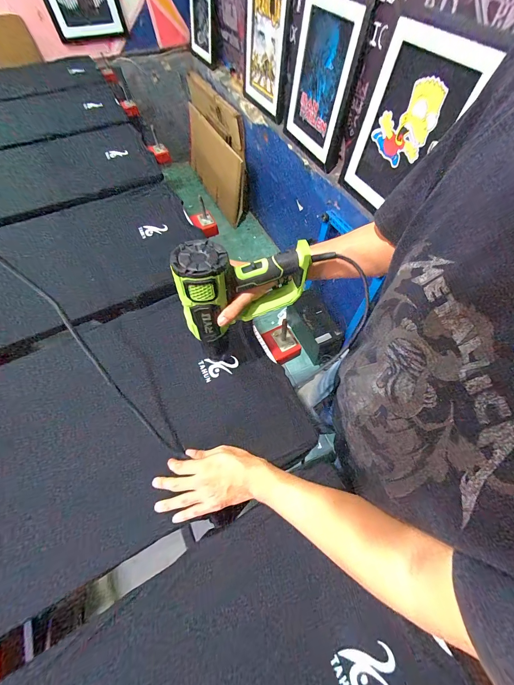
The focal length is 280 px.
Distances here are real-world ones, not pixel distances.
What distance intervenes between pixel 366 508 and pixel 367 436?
0.266 ft

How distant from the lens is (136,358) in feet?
2.10

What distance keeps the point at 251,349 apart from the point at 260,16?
1722mm

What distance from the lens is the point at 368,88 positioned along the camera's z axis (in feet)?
2.92

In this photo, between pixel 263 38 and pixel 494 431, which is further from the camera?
pixel 263 38

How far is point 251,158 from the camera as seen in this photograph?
165.5 centimetres

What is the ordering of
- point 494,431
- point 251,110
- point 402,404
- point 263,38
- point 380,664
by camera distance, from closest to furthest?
point 494,431, point 402,404, point 380,664, point 263,38, point 251,110

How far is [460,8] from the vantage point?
23.74 inches

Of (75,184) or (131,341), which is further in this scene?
(75,184)

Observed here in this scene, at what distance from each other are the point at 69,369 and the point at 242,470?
409mm

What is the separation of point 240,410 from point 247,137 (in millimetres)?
1771

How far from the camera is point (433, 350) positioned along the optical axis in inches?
9.11

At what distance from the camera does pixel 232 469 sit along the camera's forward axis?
1.556 ft

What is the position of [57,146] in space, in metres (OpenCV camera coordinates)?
(-0.842, -0.844, 1.206)

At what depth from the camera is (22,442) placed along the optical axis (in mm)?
534

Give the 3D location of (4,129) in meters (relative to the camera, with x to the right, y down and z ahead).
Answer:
(-1.287, -1.103, 1.464)

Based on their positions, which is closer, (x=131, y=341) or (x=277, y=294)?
(x=277, y=294)

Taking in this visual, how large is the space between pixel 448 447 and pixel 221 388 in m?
0.48

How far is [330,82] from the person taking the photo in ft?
3.43

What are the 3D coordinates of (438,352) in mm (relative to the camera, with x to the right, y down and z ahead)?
(154, 8, 226)

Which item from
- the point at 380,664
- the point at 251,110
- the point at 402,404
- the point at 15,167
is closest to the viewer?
the point at 402,404

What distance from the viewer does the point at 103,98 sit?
1.68 meters

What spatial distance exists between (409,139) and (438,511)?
1065mm
